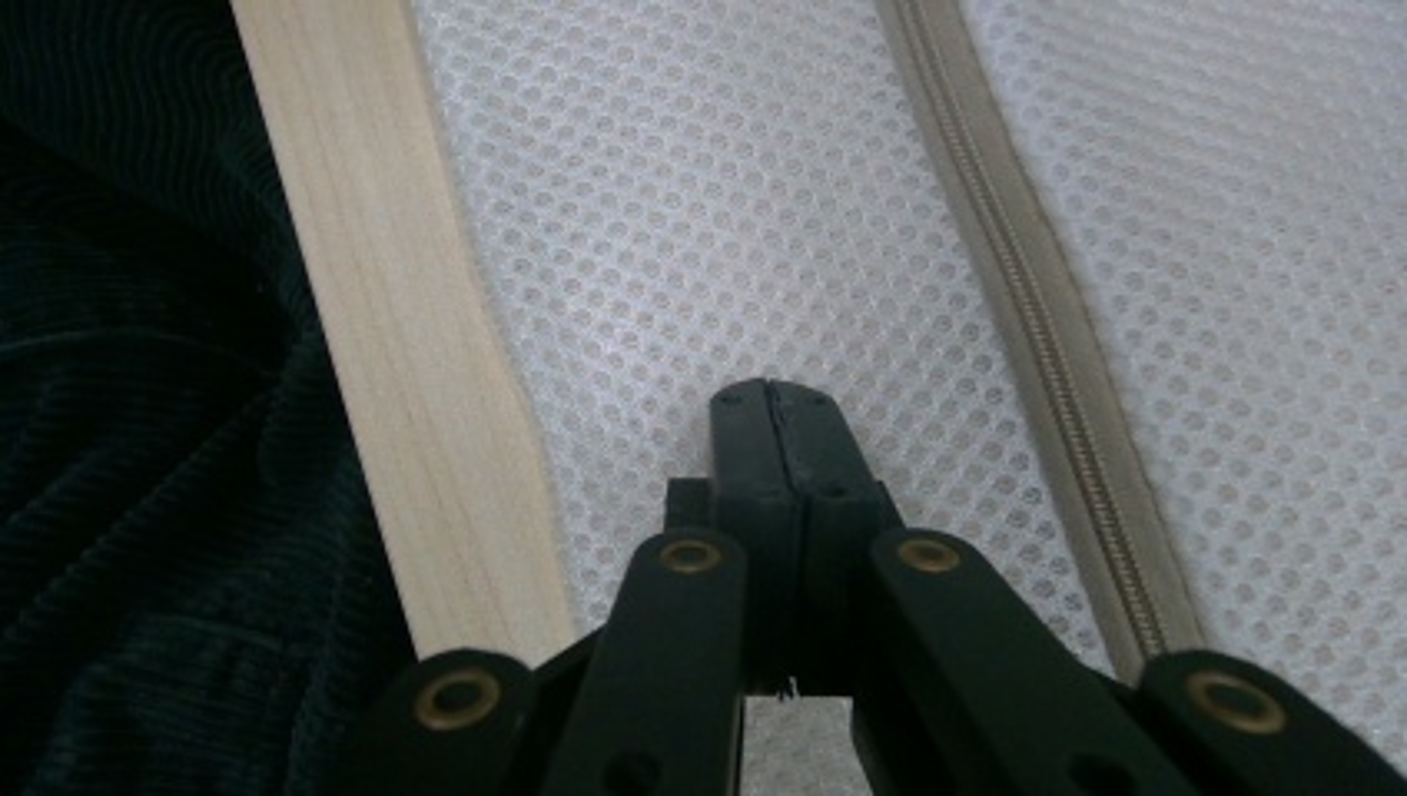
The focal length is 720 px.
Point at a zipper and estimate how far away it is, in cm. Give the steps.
Position in the image: (1106, 505)
Endpoints: (1006, 338), (1085, 310)
Size in pixels = sqrt((1085 - 1006)^2 + (338 - 310)^2) = 84 px
Physical size: about 1.2 cm
Distance from the camera = focal length * physical size / size in pixels = 720 * 1.2 / 84 = 10.3 cm
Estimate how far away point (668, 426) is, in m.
0.114
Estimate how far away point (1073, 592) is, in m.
0.105
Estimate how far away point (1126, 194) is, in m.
0.111
